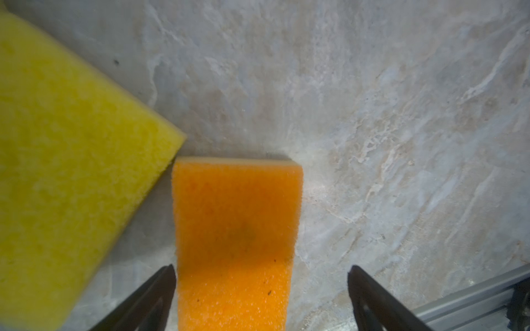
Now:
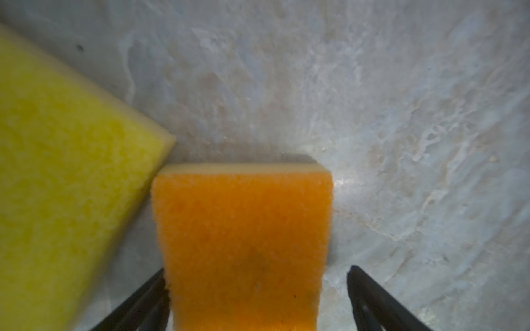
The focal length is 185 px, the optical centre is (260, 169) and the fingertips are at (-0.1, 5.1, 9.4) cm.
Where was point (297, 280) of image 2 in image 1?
[277, 247]
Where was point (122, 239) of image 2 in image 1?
[133, 219]
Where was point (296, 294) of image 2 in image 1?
[276, 259]
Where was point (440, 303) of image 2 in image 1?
[382, 274]
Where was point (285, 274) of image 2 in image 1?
[268, 242]
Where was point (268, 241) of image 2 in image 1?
[257, 215]
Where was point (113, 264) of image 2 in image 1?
[119, 242]
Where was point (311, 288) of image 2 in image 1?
[287, 254]
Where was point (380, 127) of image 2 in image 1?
[336, 136]
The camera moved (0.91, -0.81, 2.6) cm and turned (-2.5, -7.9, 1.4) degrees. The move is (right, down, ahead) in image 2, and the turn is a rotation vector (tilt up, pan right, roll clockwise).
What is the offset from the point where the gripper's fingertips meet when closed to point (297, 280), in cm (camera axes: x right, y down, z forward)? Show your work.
Same point in image 1: (277, 247)
Lens distortion: small
Without the rotation = (277, 247) rotated by (2.5, 7.9, -1.4) degrees = (305, 239)
Parallax in y = 239 − 280 = -41 px
Pixels from centre = 239 − 169 = 70 px
Depth = (focal length × move down − pixels from centre × move ahead) / parallax = (185 × (-0.81) − 70 × 2.6) / (-41) = (-149.85 − 182) / (-41) = -331.85 / (-41) = 8.1 cm
Right of the camera ≈ 1.6 cm
Down from the camera ≈ 4.5 cm
From the fingertips = (right, down, depth) − fingertips = (1.6, 4.5, 8.1) − (-0.1, 5.1, 9.4) = (1.7, -0.6, -1.3) cm
Between the fingers? maybe
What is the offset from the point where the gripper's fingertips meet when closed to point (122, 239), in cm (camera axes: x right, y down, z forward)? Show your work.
Same point in image 1: (133, 219)
Lens distortion: small
Without the rotation = (133, 219) rotated by (2.5, 7.9, -1.4) degrees = (170, 209)
Parallax in x = 170 − 122 = 48 px
Pixels from centre = 170 − 260 = -90 px
Depth = (focal length × move right − pixels from centre × move ahead) / parallax = (185 × 0.91 − (-90) × 2.6) / 48 = (168.35 − (-234)) / 48 = 402.35 / 48 = 8.4 cm
Right of the camera ≈ -6.2 cm
Down from the camera ≈ 2.9 cm
From the fingertips = (right, down, depth) − fingertips = (-6.2, 2.9, 8.4) − (-0.1, 5.1, 9.4) = (-6.1, -2.2, -1.0) cm
Between the fingers? no
